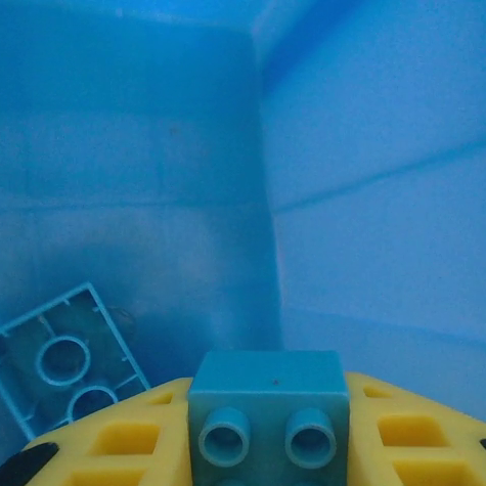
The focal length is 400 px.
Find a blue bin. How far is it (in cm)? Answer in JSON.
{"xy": [350, 178], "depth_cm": 11.3}
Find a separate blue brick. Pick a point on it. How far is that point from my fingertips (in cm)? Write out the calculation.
Where the fingertips would meet: pixel (266, 397), depth ≈ 9.3 cm
Separate blue brick: pixel (268, 411), depth ≈ 7.1 cm
Forward = object depth − fingertip depth = 7.1 − 9.3 = -2.2 cm
Right of the fingertips ≈ 0.0 cm
Down from the fingertips ≈ -0.6 cm
Straight-line distance = √(forward² + right² + down²) = √((-2.2)² + 0.0² + (-0.6)²) = 2.3 cm
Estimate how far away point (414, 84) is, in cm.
9.0
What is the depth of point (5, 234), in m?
0.121
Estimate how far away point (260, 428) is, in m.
0.072
